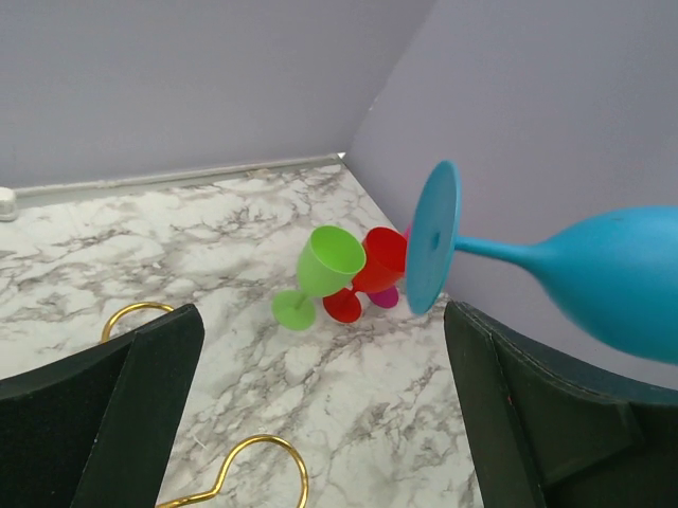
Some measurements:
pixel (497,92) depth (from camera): 74 centimetres
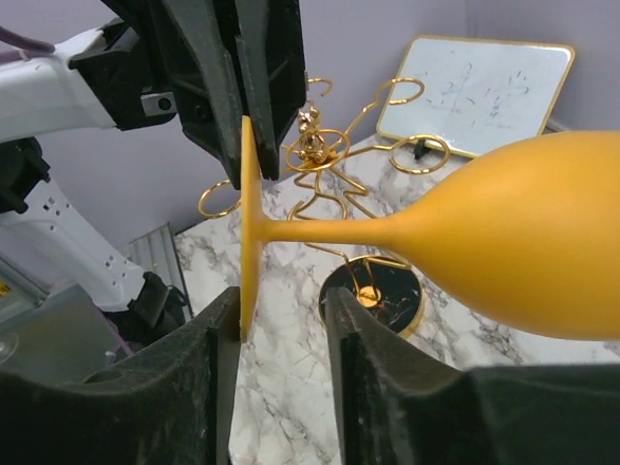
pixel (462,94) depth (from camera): 76 centimetres
